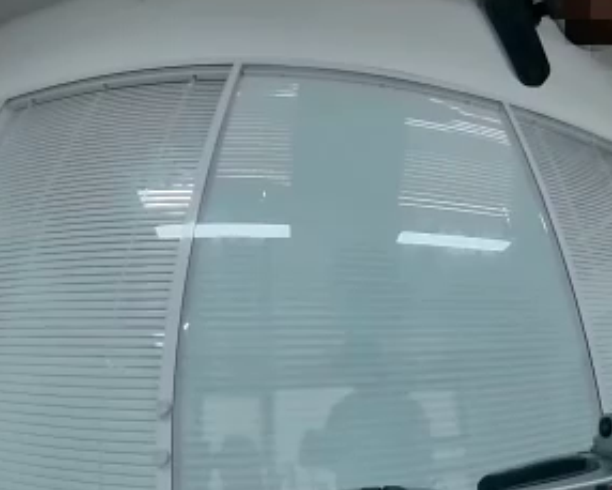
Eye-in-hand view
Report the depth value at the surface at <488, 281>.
It's about 30.4 in away.
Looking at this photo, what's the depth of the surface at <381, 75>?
48.5 in, roughly.
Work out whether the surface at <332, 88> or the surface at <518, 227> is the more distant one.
The surface at <332, 88> is more distant.
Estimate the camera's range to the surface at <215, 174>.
It's roughly 37.6 in from the lens.
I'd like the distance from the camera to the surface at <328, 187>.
It's roughly 36.6 in from the lens.
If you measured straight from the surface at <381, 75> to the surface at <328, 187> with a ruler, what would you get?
I get 24.7 in.
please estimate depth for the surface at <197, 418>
Approximately 24.1 in.
